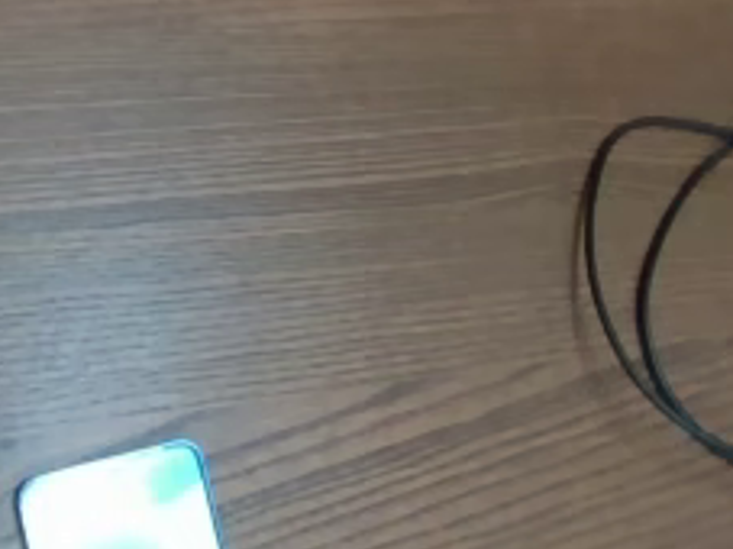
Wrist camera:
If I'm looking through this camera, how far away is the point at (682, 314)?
Depth: 570mm.
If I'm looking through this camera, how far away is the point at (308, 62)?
Depth: 500mm.
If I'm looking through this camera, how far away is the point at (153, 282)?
Depth: 443mm.
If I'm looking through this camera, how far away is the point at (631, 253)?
Depth: 562mm.
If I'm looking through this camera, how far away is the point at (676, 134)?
Depth: 594mm.
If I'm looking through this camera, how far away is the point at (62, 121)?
Depth: 440mm.
